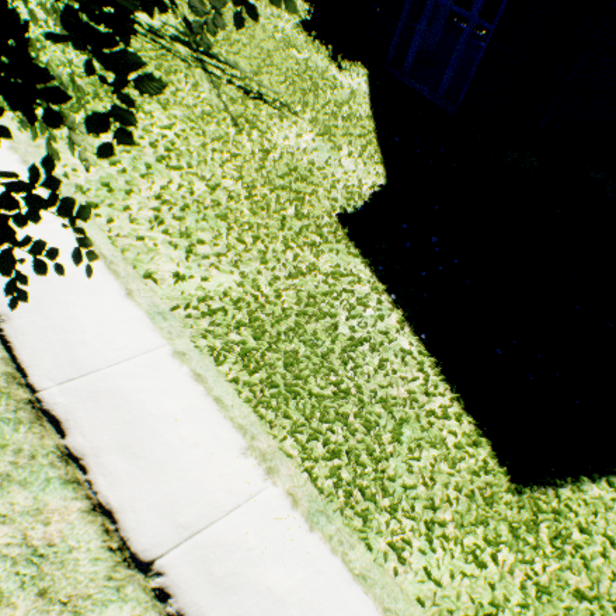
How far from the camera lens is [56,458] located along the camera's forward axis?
140 inches

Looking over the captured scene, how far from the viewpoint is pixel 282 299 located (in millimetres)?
5767

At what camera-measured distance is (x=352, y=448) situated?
4.31m

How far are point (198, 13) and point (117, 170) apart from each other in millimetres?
5811

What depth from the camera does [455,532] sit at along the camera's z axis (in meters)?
3.90

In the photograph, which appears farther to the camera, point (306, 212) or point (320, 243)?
point (306, 212)

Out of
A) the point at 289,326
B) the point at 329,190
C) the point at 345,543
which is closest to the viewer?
the point at 345,543

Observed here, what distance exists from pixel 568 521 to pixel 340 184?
20.7 ft

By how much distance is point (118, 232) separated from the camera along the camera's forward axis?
595 centimetres

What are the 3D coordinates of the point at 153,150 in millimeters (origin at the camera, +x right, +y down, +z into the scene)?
(-2383, -2436, 7666)

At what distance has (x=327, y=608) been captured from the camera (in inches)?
124

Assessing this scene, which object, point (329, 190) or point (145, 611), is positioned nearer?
point (145, 611)

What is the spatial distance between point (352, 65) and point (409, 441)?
1044cm

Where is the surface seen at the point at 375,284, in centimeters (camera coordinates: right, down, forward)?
(99, -32, 643)

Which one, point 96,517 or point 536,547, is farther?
point 536,547

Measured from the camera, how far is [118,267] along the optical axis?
5318mm

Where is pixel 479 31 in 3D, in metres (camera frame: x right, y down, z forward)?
(9.63, -15.18, 25.50)

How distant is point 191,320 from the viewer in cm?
513

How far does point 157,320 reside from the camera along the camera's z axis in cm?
487

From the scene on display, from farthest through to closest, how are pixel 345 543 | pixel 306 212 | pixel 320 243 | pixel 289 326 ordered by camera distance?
pixel 306 212, pixel 320 243, pixel 289 326, pixel 345 543

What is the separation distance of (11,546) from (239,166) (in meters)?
6.22

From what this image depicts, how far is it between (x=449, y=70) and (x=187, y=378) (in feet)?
33.3

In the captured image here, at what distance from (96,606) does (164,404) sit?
163 centimetres
